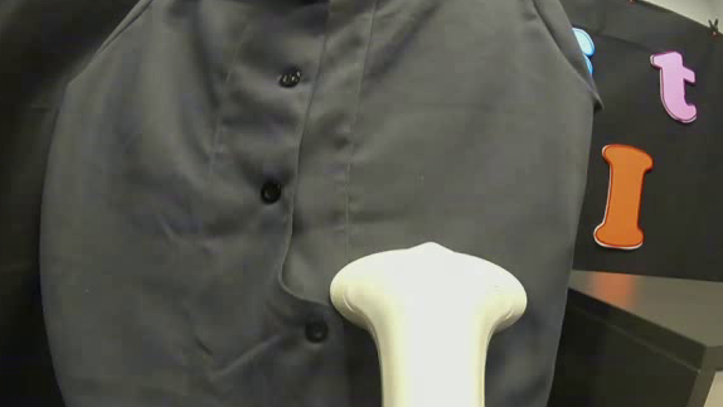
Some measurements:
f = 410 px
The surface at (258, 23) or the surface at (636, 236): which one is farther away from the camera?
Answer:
the surface at (636, 236)
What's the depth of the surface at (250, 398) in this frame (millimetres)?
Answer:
256 mm
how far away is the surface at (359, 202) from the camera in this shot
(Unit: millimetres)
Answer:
280 mm
